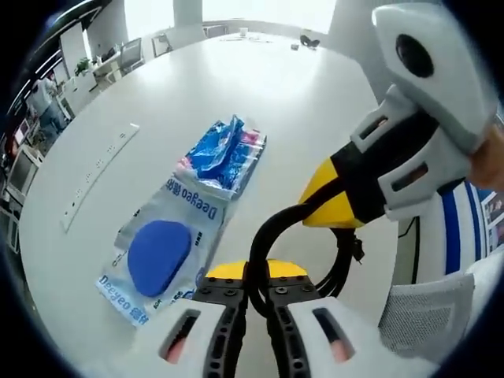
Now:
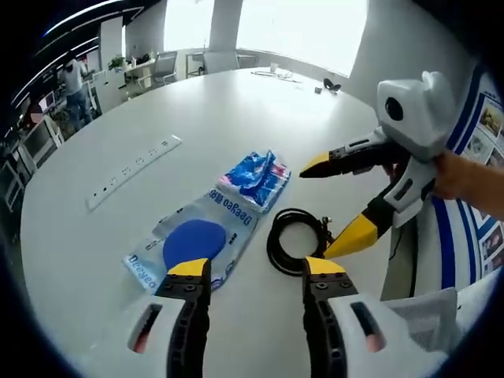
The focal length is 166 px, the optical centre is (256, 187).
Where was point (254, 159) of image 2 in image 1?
[219, 129]
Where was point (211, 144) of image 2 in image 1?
[170, 123]
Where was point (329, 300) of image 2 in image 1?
on the gripper
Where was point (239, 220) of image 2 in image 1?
[202, 214]
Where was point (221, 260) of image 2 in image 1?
[189, 268]
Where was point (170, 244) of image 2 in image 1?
[133, 256]
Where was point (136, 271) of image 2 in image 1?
[108, 293]
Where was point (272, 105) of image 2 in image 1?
[241, 67]
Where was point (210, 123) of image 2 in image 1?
[170, 99]
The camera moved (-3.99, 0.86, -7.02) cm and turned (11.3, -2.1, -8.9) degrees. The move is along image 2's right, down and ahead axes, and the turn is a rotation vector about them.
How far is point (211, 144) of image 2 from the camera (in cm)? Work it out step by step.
In image 1: (170, 123)
Lens distortion: too large to triangulate
Estimated depth ≈ 40.2 cm
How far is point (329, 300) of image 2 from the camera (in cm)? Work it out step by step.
In image 1: it moves with the camera, so can't triangulate
Estimated depth ≈ 6.1 cm
